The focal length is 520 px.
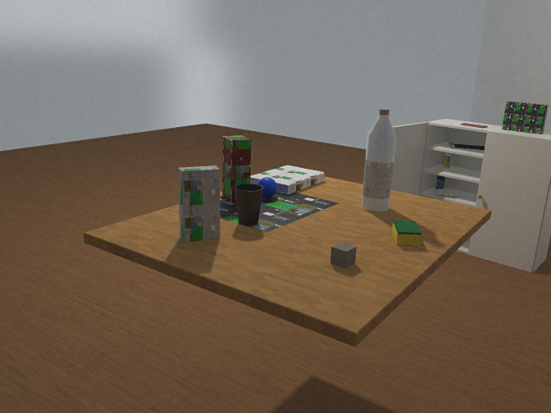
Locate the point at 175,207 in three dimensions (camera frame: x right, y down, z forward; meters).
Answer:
(-0.298, 0.004, 1.569)

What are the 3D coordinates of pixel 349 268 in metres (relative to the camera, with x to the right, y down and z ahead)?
(0.171, 0.142, 1.183)

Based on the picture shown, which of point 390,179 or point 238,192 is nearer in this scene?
point 238,192

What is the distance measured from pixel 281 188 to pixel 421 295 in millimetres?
1234

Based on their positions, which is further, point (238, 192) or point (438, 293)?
point (438, 293)

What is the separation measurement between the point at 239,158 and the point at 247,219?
264mm

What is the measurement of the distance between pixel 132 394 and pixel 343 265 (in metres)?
1.059

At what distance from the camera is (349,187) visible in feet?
6.127

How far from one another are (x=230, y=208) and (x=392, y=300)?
68.0 cm

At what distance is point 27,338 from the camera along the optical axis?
7.082 feet

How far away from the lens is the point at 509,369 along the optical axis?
2.014 meters

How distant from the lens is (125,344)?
2.128 meters

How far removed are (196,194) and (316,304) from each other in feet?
1.446

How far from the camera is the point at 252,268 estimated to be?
1.168m

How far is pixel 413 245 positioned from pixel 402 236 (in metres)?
0.040

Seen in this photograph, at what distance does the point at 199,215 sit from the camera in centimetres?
129.8

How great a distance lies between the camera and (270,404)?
70.68 inches

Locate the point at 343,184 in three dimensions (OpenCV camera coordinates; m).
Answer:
(0.249, -0.080, 1.897)

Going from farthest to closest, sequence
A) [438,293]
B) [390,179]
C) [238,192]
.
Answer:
[438,293]
[390,179]
[238,192]

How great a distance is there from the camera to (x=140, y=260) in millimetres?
1235

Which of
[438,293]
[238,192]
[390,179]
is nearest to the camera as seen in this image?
[238,192]

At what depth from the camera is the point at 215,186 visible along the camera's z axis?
1292 millimetres
